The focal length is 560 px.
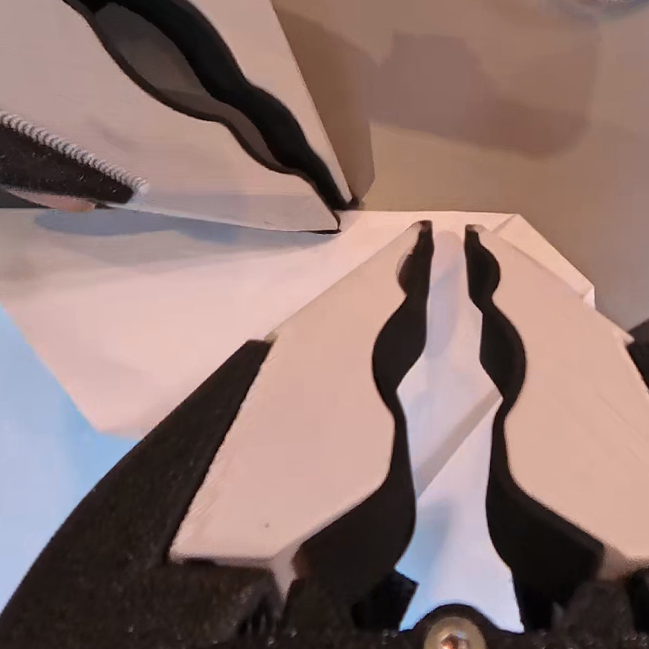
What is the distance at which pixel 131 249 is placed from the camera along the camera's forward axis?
0.19 m

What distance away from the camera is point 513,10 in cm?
15.6

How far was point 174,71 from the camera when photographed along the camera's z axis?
151 millimetres

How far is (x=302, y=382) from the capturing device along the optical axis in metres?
0.09

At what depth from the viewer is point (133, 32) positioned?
0.469ft

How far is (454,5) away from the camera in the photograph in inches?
6.36

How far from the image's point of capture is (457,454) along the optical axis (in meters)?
0.17

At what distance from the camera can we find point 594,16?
0.490 feet
